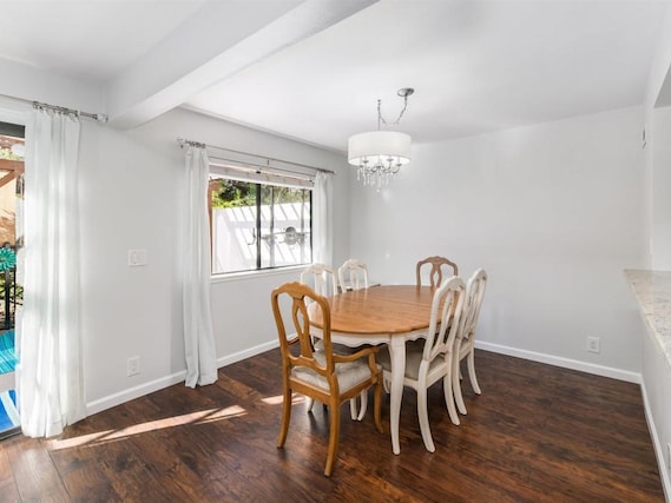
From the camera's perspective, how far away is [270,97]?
2.69 m

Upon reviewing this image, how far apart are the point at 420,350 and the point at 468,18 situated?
199 centimetres

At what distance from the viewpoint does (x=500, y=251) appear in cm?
368

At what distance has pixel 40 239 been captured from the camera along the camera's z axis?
7.16ft

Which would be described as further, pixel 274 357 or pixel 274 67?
pixel 274 357

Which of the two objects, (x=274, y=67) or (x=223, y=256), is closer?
(x=274, y=67)

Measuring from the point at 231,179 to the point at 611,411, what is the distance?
149 inches

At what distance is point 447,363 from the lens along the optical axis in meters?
2.29

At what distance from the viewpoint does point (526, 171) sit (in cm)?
349

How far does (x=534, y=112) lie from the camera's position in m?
3.08

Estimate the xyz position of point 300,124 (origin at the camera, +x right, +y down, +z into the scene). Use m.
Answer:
(-0.35, -1.27, 3.39)

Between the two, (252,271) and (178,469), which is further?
(252,271)

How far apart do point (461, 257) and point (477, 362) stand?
1158mm

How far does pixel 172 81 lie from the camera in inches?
72.7

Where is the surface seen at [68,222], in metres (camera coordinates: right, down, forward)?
(-1.82, -0.20, 2.31)

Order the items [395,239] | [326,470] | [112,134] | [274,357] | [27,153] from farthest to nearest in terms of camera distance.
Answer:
[395,239] → [274,357] → [112,134] → [27,153] → [326,470]

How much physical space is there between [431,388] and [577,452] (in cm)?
108

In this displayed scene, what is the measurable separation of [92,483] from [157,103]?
2182 mm

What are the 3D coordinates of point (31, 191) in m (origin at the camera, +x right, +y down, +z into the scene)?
(-1.95, -0.39, 2.17)

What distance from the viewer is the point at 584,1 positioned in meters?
1.61

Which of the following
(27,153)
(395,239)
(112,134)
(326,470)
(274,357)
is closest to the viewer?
(326,470)

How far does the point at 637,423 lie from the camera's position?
2.33 meters

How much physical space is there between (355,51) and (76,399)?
2954 mm
